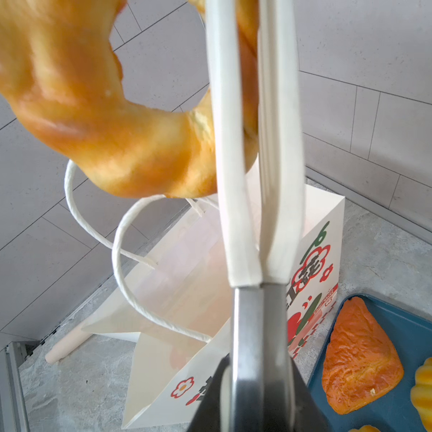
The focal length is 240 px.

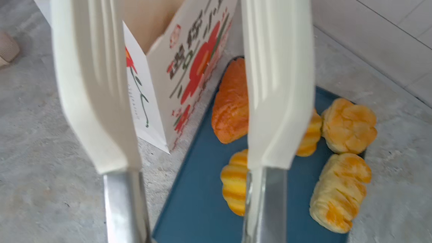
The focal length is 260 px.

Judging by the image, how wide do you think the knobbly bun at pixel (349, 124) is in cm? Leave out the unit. 8.3
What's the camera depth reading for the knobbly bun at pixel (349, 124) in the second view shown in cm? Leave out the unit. 40.5
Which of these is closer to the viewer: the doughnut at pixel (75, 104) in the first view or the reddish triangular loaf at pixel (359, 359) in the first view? doughnut
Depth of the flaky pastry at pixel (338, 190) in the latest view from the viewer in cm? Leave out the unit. 37.4
